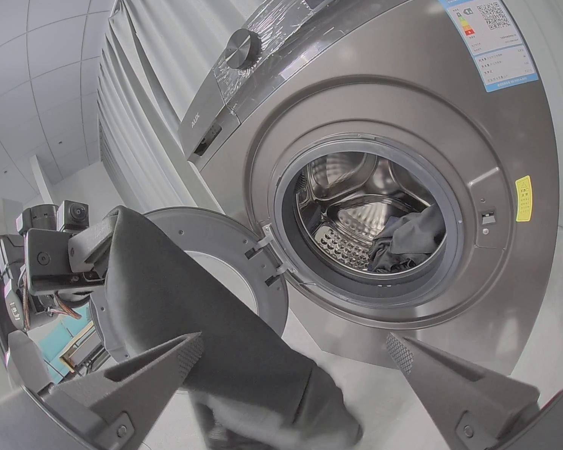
sensor-to-spot at pixel (144, 198) distance - 2056 mm
distance from camera to the spot at pixel (252, 55) - 217 mm
the spot at pixel (268, 133) camera distance - 303 mm
